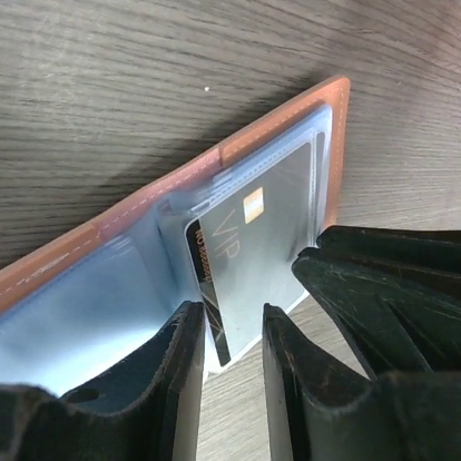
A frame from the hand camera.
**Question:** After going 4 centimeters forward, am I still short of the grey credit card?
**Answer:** no

